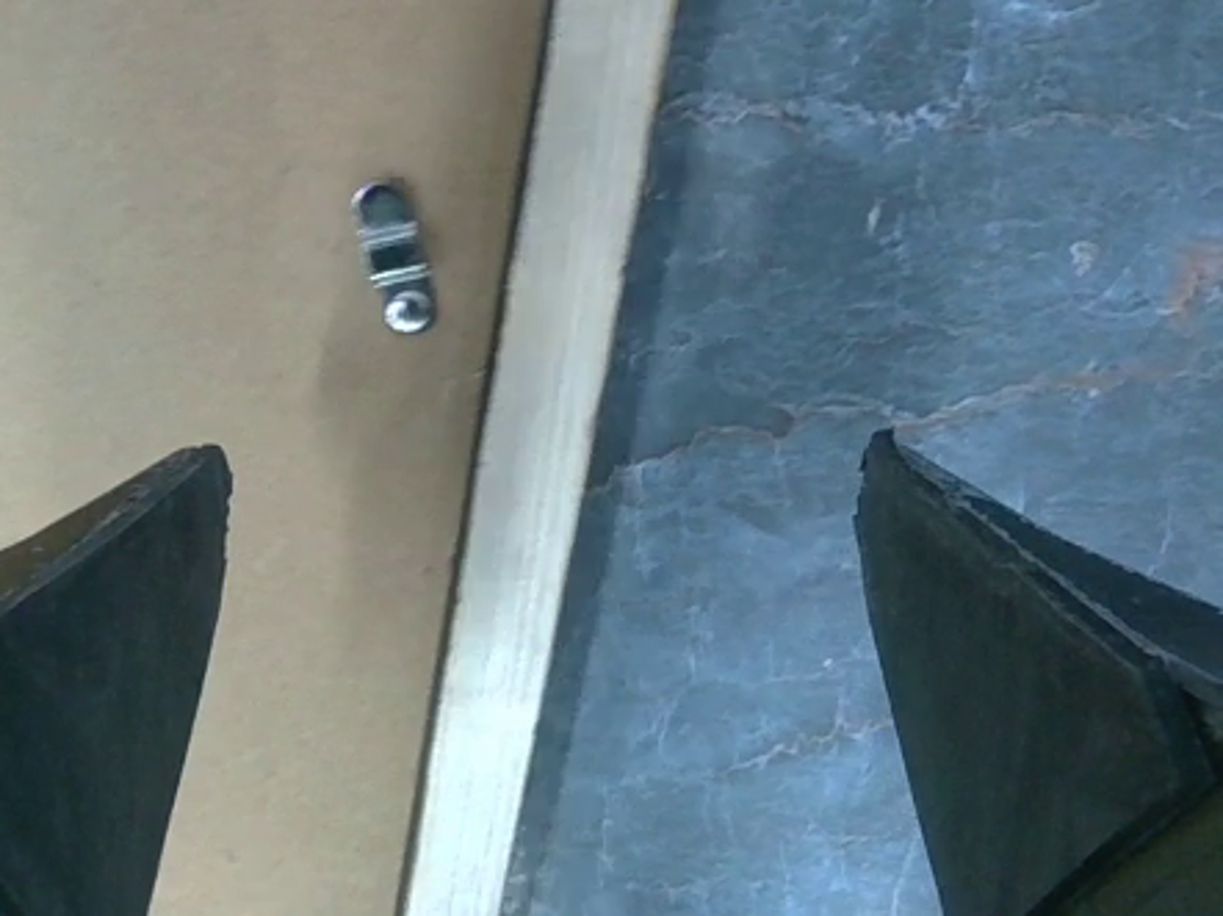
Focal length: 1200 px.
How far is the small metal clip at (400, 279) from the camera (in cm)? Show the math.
True size ~ 2.4 cm
Edges: (376, 181), (414, 334)
Apparent size = sqrt((414 - 376)**2 + (334 - 181)**2) = 158 px
Depth = focal length * true size / apparent size = 1200 * 2.4 / 158 = 18.2 cm
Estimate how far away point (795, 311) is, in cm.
18.5
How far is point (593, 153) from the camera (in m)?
0.173
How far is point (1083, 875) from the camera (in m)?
0.087
